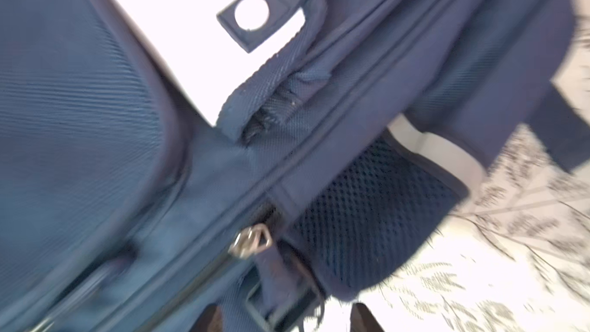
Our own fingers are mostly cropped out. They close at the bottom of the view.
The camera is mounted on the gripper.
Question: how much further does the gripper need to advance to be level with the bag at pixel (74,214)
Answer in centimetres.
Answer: Roughly 2.8 centimetres

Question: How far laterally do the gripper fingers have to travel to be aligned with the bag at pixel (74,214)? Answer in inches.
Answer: Left by 3.1 inches

